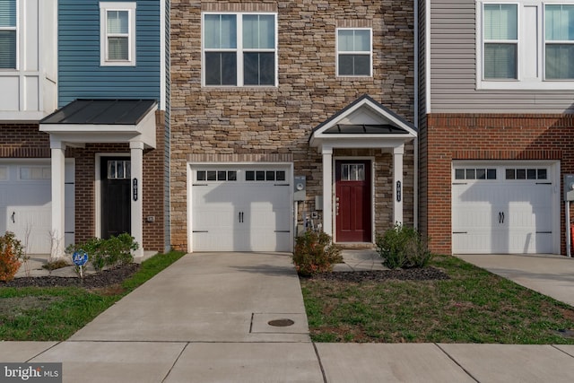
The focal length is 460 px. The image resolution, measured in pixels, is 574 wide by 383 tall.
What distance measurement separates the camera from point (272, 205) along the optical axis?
1253 cm

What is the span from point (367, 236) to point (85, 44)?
891 centimetres

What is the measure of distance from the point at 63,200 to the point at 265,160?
16.6 feet

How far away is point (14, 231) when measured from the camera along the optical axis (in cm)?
1188

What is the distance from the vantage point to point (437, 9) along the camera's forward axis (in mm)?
11852

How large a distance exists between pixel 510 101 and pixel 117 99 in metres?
10.2

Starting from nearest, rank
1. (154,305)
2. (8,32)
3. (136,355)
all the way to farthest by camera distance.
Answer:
(136,355) < (154,305) < (8,32)

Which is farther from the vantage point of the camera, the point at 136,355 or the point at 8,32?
the point at 8,32

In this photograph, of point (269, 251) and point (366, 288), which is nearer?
point (366, 288)

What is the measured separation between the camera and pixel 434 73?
468 inches

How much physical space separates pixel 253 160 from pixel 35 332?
7.52m

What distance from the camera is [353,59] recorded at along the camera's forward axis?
1248cm

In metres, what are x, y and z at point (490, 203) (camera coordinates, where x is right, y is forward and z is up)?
(5.37, 12.09, -0.31)

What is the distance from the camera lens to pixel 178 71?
488 inches

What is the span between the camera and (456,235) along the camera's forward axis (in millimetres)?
12125

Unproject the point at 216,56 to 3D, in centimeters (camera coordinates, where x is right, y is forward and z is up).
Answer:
(-191, 1241, 367)

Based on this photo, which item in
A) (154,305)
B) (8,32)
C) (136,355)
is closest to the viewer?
(136,355)

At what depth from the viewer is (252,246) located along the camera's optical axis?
12.5m

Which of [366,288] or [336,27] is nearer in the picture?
[366,288]

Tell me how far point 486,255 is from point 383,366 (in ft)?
27.7

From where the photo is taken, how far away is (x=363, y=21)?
12.4 m

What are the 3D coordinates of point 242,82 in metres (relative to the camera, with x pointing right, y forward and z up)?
(-1.20, 12.40, 2.96)

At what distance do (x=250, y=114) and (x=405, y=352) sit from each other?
8582 mm
